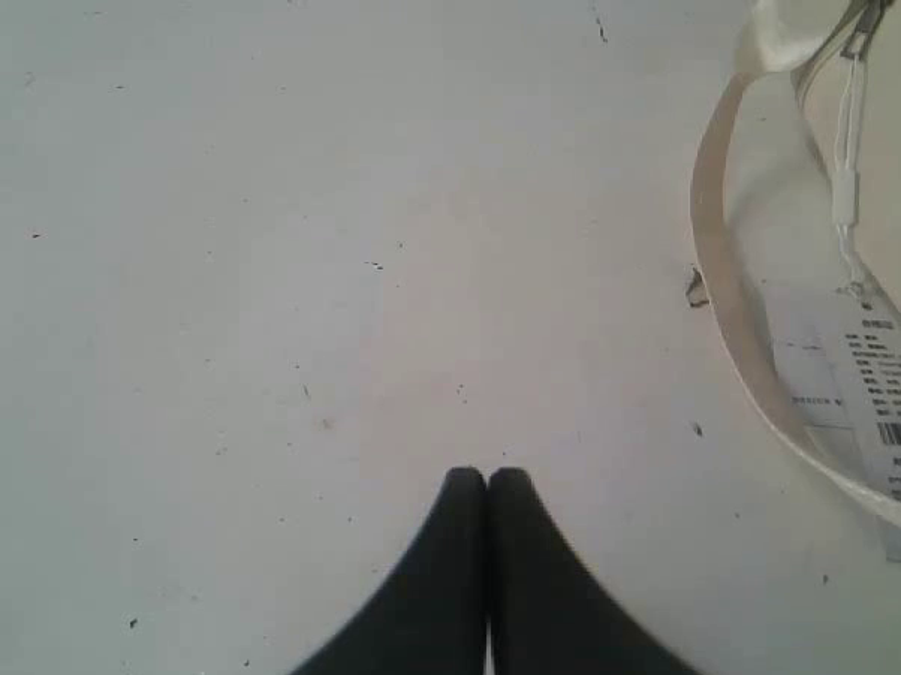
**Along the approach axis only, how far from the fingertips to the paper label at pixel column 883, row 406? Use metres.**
About 0.134 metres.

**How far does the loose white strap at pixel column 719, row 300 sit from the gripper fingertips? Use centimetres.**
The gap is 19.8 centimetres.

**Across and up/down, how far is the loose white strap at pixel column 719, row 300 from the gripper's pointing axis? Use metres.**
Move 0.093 metres right and 0.020 metres down.

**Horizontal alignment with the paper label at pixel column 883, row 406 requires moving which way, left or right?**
The paper label at pixel column 883, row 406? right.

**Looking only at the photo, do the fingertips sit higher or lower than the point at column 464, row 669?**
In the photo, the fingertips appear higher than the point at column 464, row 669.

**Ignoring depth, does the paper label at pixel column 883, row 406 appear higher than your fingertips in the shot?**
Yes.

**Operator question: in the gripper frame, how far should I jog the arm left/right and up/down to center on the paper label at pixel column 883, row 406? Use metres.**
Move the gripper 0.141 metres right and 0.046 metres down.

